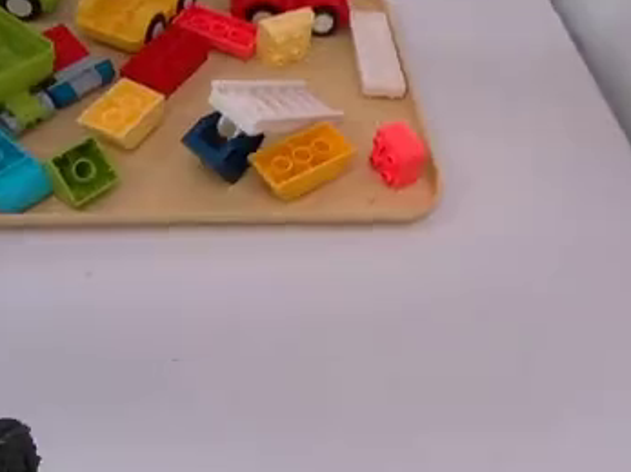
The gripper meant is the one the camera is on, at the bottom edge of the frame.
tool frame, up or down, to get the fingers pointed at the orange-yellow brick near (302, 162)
down

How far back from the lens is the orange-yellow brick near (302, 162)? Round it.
around 46 centimeters

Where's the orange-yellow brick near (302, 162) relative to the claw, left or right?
left

